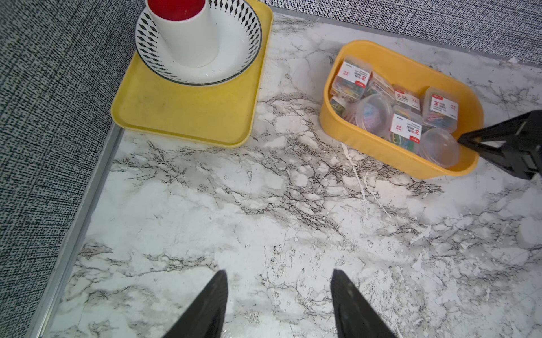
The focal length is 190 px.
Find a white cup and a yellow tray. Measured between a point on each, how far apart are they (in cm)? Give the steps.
White cup: pixel (190, 35), depth ≈ 27.2 cm
Yellow tray: pixel (207, 115), depth ≈ 31.2 cm
Difference across the image ≈ 9.7 cm
Depth difference = 31.2 - 27.2 = 4.0 cm
Straight-line distance = √(difference across the image² + depth difference²) = √(9.7² + 4.0²) = 10.5 cm
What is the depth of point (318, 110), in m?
0.34
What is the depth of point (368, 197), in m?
0.31
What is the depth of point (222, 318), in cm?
8.9
